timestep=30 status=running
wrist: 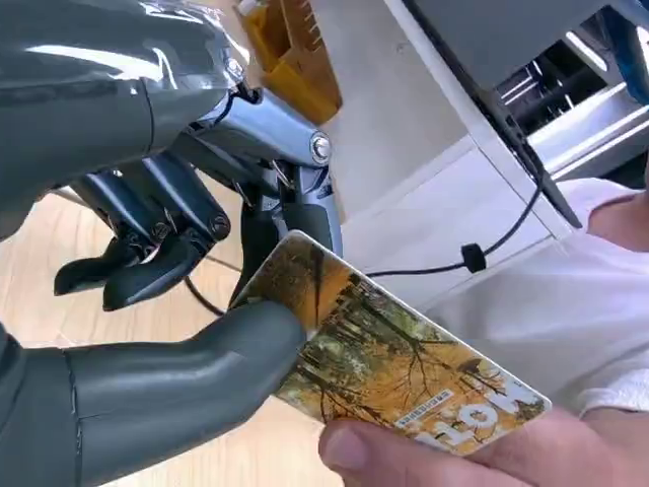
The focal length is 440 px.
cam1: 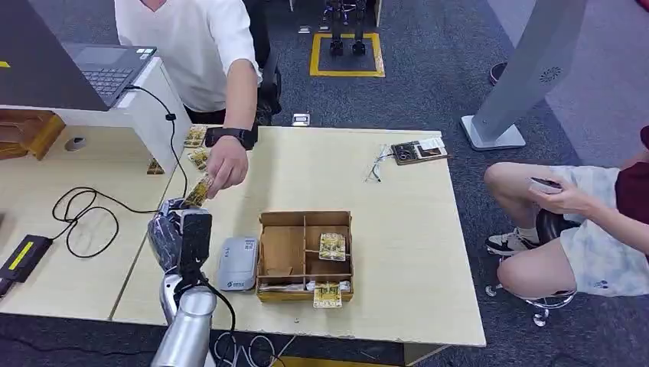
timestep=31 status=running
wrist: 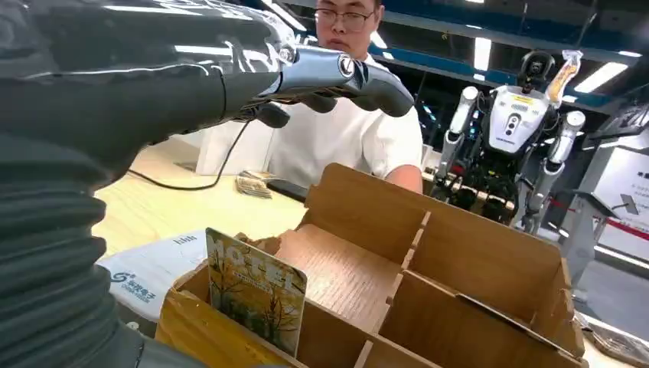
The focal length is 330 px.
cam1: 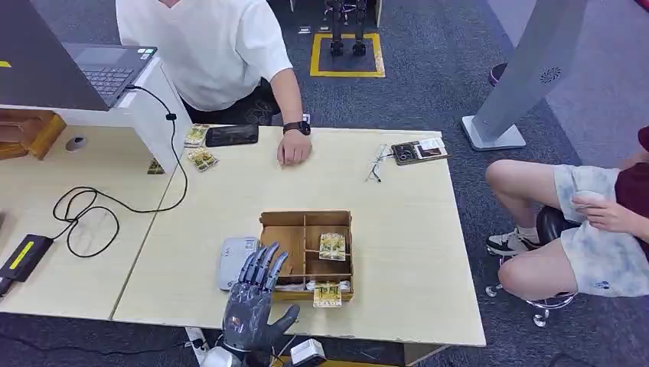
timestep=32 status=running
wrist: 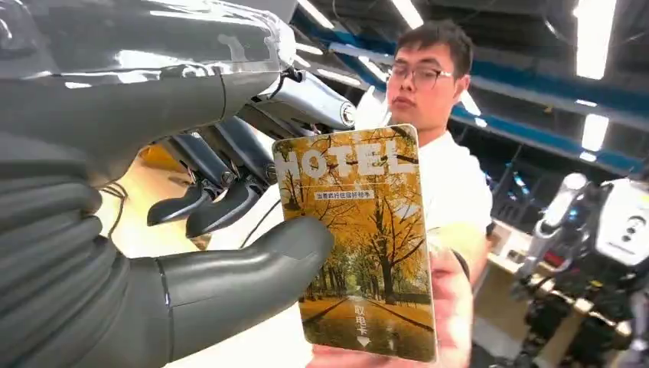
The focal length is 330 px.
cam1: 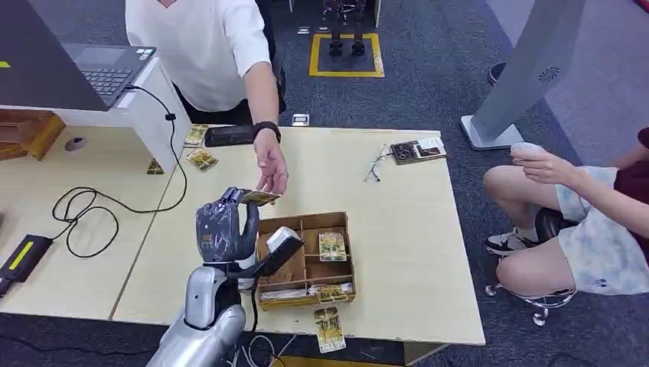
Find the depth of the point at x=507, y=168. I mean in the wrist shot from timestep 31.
72.3 inches
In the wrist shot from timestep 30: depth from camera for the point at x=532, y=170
15.2 inches
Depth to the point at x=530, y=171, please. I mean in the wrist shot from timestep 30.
15.2 inches
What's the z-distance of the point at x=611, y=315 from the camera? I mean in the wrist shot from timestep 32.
55.8 inches
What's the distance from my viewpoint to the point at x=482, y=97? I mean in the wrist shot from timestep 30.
14.6 inches
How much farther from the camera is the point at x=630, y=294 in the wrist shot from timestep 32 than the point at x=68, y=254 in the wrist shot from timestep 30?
43.7 inches
